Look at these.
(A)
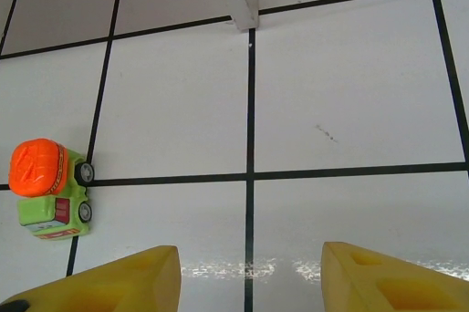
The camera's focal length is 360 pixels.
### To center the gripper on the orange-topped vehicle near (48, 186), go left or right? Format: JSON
{"value": "left"}

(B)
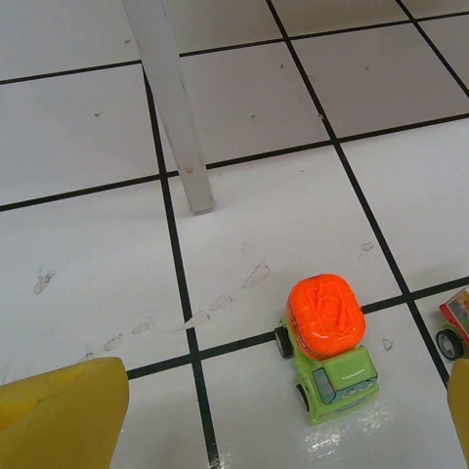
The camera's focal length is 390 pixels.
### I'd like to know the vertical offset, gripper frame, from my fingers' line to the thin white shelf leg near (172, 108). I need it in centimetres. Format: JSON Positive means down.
{"down_cm": -5}

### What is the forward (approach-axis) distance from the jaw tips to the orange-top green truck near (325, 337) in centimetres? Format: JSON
{"value_cm": 4}

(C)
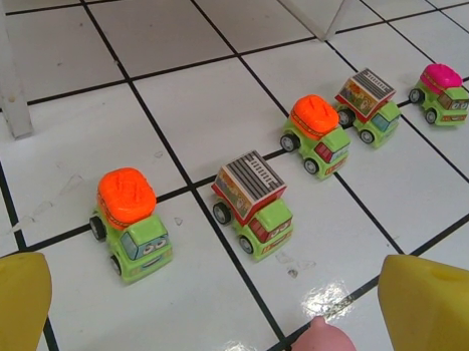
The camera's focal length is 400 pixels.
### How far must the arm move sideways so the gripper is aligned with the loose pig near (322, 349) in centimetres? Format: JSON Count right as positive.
{"right_cm": 5}

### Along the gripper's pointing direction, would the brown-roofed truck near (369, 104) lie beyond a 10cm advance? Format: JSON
{"value": true}

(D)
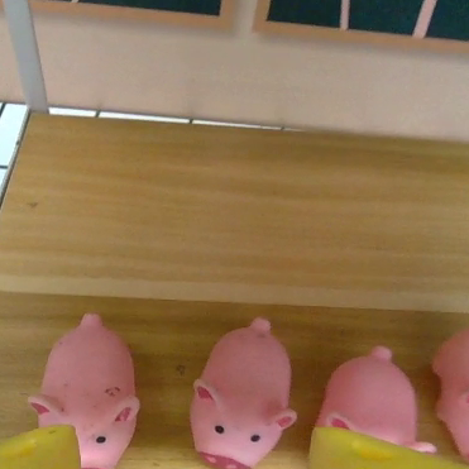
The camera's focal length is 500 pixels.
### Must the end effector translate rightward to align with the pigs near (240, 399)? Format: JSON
{"value": true}

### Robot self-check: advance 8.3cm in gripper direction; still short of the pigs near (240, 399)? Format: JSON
{"value": false}

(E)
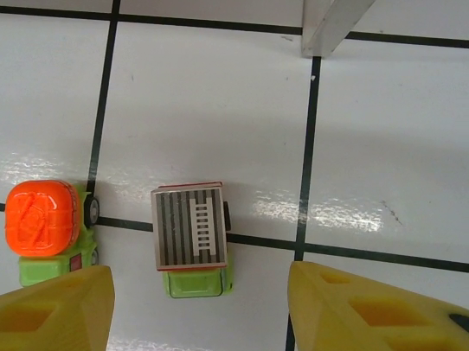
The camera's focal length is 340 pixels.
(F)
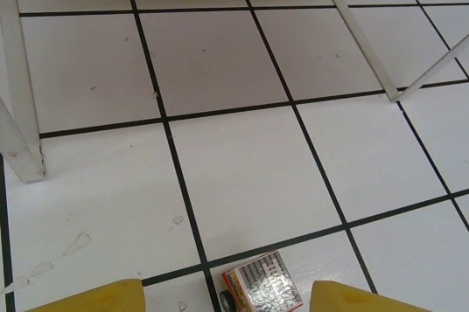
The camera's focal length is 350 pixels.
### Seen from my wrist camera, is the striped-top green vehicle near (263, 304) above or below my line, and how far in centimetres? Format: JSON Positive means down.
{"down_cm": 6}

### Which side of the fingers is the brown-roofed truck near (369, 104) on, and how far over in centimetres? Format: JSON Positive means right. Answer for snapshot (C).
{"right_cm": 11}

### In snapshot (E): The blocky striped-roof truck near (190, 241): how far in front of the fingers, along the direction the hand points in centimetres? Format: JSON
{"value_cm": 3}

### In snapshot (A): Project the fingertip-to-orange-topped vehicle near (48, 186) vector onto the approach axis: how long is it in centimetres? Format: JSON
{"value_cm": 8}

